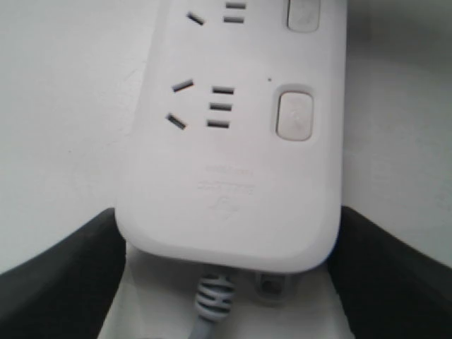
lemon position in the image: not found
power strip pixel: (233, 170)
